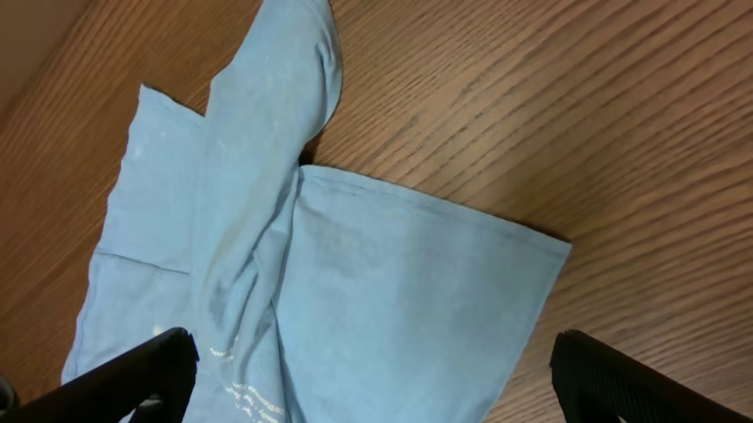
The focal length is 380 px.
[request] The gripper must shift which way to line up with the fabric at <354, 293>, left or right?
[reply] left
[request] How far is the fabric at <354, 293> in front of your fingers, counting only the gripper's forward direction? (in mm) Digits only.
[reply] 169
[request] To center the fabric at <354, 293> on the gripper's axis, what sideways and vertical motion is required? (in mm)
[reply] left 15, then down 109
